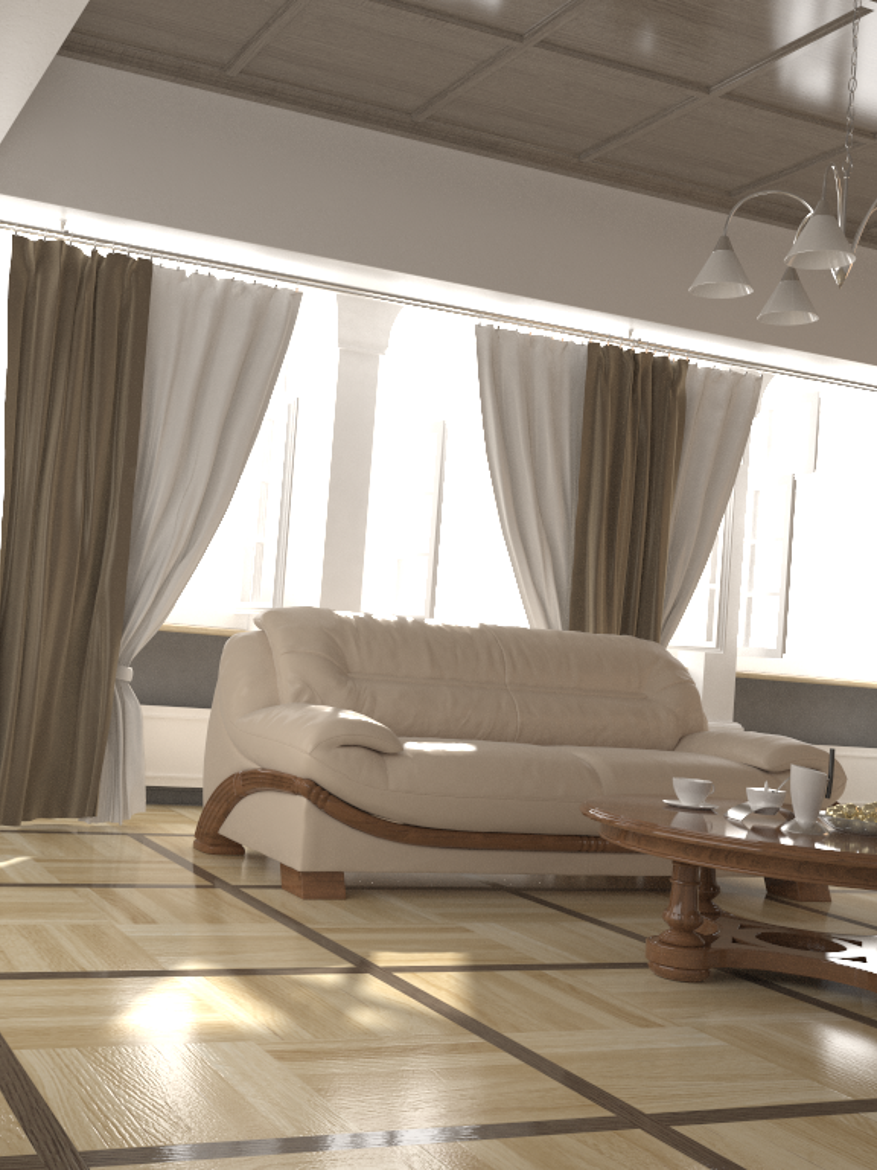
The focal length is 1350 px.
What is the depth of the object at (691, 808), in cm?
374.2
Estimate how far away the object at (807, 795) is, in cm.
335.4
